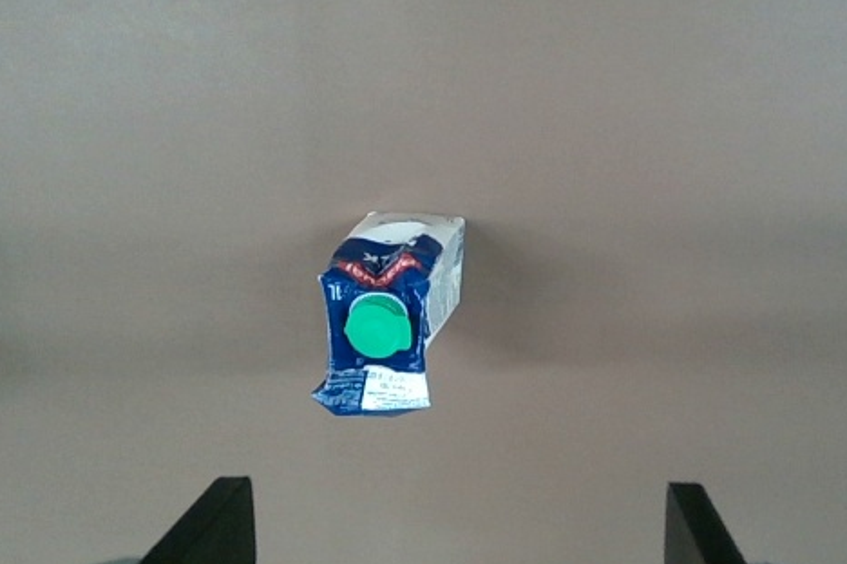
Should the hand be moved left or right to match up with the green cap?
1) right
2) left
=> 2)
The green cap is how far from the camera?
1) 0.627 meters
2) 0.361 meters
=> 2)
